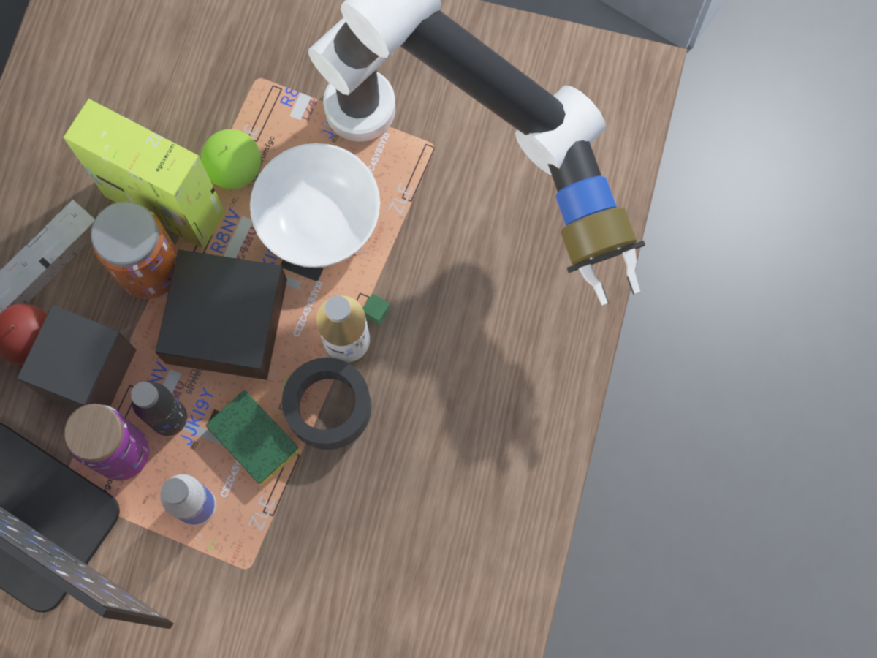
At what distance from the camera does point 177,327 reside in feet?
5.628

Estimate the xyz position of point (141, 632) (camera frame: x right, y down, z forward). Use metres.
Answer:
(-0.372, 0.379, 1.685)

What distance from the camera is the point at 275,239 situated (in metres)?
1.792

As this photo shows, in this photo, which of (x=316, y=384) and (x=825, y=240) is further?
(x=825, y=240)

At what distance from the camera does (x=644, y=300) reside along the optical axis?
8.048 ft

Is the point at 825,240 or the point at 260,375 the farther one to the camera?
the point at 825,240

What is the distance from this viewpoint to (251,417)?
1.726 m

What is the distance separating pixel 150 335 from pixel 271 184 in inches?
10.13

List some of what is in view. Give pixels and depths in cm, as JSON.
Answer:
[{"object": "box", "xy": [146, 172], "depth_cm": 161.7}]

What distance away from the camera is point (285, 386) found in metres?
1.714

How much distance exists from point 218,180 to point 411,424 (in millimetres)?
411

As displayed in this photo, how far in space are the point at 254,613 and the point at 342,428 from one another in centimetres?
25.5

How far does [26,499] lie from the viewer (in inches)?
67.60

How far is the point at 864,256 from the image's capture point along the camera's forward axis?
8.112ft

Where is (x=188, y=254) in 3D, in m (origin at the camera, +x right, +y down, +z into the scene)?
(-0.323, -0.097, 1.740)

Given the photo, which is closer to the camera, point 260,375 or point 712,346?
point 260,375

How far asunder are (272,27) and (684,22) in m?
0.920

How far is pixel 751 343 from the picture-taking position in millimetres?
2432
